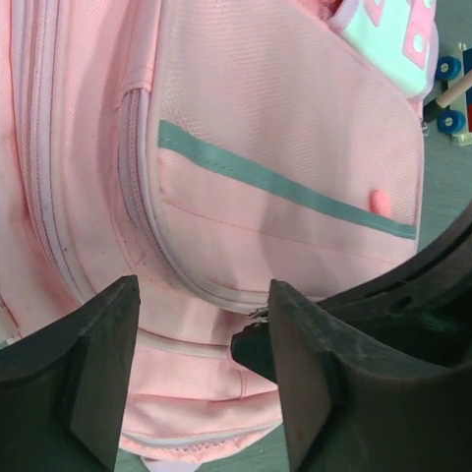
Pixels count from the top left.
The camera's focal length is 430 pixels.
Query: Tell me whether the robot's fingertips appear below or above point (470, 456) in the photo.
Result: Above
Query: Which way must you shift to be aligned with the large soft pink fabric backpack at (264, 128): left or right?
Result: Right
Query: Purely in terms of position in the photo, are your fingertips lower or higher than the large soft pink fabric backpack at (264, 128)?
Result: Lower
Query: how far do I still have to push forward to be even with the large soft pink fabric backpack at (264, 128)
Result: ~0.089 meters
